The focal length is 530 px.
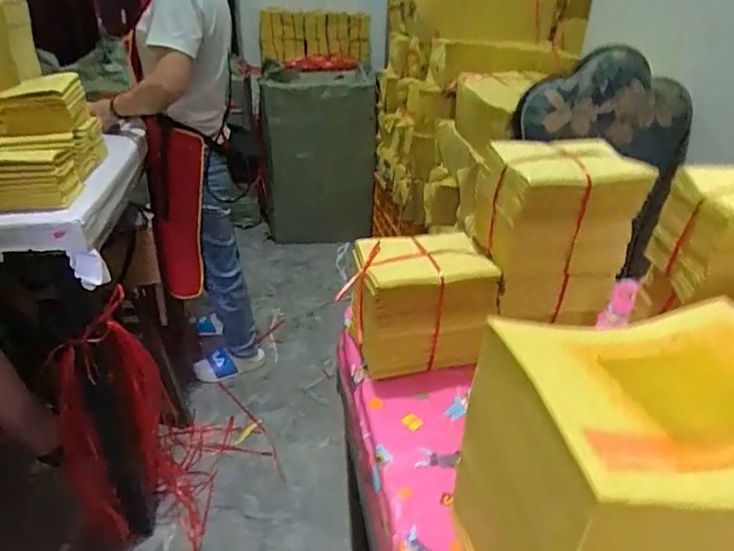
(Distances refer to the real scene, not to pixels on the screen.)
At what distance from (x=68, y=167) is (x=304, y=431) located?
3.258 ft

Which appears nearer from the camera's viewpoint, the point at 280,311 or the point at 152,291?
the point at 152,291

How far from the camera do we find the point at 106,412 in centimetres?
116.6

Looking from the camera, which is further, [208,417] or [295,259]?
[295,259]

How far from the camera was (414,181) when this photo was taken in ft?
5.99

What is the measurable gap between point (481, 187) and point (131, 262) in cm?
102.2

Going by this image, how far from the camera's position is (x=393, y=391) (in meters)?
0.63

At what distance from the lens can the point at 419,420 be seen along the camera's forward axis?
588 mm

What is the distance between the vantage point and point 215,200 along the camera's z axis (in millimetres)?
1476

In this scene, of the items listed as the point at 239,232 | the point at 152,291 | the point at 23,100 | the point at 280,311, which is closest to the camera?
the point at 23,100

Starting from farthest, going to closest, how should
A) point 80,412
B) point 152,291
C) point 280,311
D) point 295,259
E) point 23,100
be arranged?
point 295,259
point 280,311
point 152,291
point 80,412
point 23,100

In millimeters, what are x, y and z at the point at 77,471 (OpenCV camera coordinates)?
(-616, 416, 1116)

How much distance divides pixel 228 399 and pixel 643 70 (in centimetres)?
148.1

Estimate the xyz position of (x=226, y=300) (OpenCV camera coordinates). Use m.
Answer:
(-0.460, 0.083, 1.721)

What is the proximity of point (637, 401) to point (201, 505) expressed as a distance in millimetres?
1281

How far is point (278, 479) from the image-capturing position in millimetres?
1425

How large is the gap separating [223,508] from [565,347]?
1.22 meters

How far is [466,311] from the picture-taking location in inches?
25.73

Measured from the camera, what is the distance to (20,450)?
106.2 cm

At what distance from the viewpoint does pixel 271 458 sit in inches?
58.26

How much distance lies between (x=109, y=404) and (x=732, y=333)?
1164mm

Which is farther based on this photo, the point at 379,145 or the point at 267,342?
the point at 379,145

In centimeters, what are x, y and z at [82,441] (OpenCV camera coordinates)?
(-61.4, 35.9, 113.4)
